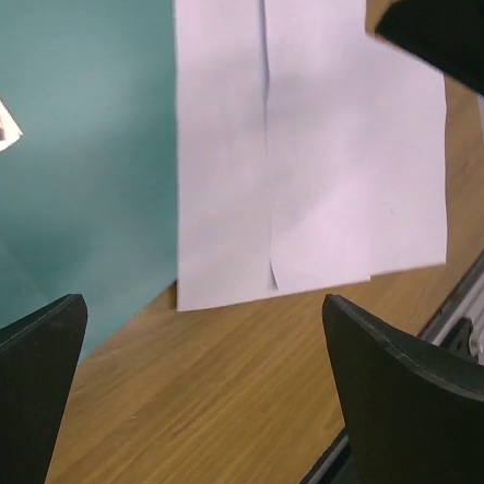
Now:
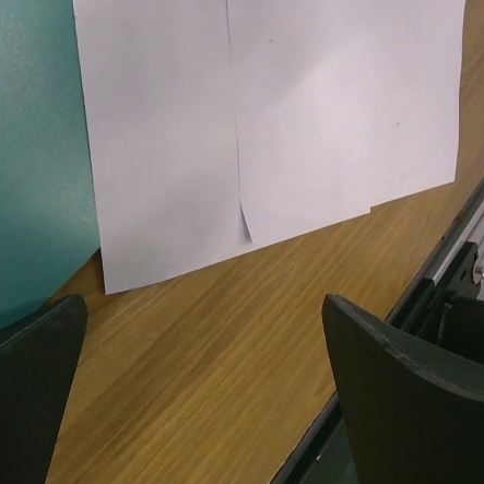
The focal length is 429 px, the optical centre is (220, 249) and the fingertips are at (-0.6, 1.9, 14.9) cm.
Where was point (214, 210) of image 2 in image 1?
[252, 262]
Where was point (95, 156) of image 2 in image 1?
[181, 217]
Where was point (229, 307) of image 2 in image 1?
[259, 338]
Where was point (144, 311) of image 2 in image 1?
[201, 329]
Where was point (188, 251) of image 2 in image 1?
[233, 288]
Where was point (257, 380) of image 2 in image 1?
[277, 402]
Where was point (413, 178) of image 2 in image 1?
[408, 255]
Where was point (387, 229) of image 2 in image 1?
[386, 295]
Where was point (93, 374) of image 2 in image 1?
[162, 369]
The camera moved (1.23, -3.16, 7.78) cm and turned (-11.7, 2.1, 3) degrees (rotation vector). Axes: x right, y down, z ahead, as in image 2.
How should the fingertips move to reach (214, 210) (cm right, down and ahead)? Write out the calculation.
Match in image 1: (252, 262)
Lens distortion: small
Corrected for the turn = (252, 262) rotated by (11.7, -2.1, -3) degrees = (235, 172)
Parallax in y = 172 - 210 = -38 px
Pixels from centre = 172 - 249 = -77 px
Depth = (focal length · move down - pixels from centre · move ahead) / parallax = (429 · (-3.16) - (-77) · 7.78) / (-38) = (-1355.64 - (-599.06)) / (-38) = -756.58 / (-38) = 19.9 cm
Right of the camera = (x - centre x) · depth / focal length = (214 - 220) · 19.9 / 429 = -0.3 cm
Down from the camera = (y - centre y) · depth / focal length = (210 - 249) · 19.9 / 429 = -1.8 cm
From the fingertips = (right, down, depth) - fingertips = (-0.3, -1.8, 19.9) - (-0.6, 1.9, 14.9) = (0.3, -3.7, 5.0) cm
Between the fingers? no
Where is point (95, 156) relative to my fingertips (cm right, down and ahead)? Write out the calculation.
Match in image 1: (181, 217)
Lens distortion: small
Corrected for the turn = (181, 217) rotated by (11.7, -2.1, -3) degrees = (159, 129)
Parallax in x = 159 - 95 = 64 px
Pixels from centre = 159 - 220 = -61 px
Depth = (focal length · move right - pixels from centre · move ahead) / parallax = (429 · 1.23 - (-61) · 7.78) / 64 = (527.67 - (-474.58)) / 64 = 1002.25 / 64 = 15.7 cm
Right of the camera = (x - centre x) · depth / focal length = (95 - 220) · 15.7 / 429 = -4.6 cm
Down from the camera = (y - centre y) · depth / focal length = (156 - 249) · 15.7 / 429 = -3.4 cm
From the fingertips = (right, down, depth) - fingertips = (-4.6, -3.4, 15.7) - (-0.6, 1.9, 14.9) = (-4.0, -5.3, 0.8) cm
Between the fingers? no
